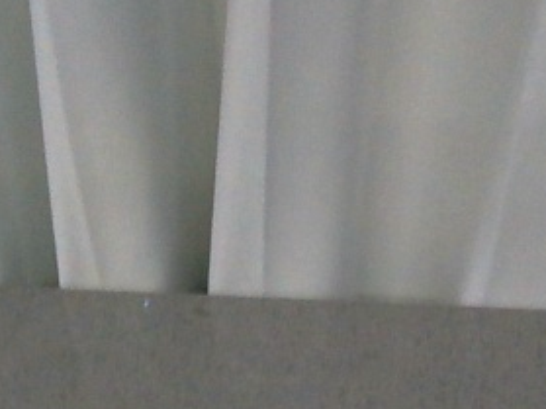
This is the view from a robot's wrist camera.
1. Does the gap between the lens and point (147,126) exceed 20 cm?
Yep.
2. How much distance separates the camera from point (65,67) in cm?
53.1 cm.
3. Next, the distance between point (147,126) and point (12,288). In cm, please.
18.8 cm.
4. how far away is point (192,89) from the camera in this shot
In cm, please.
58.6 cm.
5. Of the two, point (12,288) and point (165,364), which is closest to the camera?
Point (165,364).
